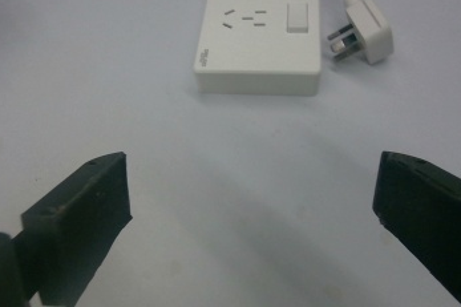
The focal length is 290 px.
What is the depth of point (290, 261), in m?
0.163
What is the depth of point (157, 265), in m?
0.172
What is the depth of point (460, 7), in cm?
21.9
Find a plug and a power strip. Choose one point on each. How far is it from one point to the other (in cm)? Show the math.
Plug: pixel (366, 36), depth ≈ 18.4 cm
Power strip: pixel (258, 49), depth ≈ 19.8 cm
Difference in the image plane ≈ 6.8 cm
Depth difference = 19.8 - 18.4 = 1.4 cm
Total distance = √(difference in the image plane² + depth difference²) = √(6.8² + 1.4²) = 6.9 cm
